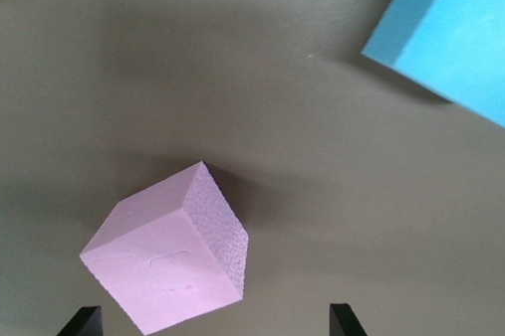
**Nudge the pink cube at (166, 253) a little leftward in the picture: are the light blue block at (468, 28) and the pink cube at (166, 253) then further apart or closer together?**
further apart

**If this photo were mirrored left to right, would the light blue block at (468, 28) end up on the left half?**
yes

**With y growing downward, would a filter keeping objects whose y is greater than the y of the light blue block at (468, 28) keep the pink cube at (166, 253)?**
yes

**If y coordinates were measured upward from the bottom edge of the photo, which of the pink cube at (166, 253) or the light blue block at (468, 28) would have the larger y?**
the light blue block

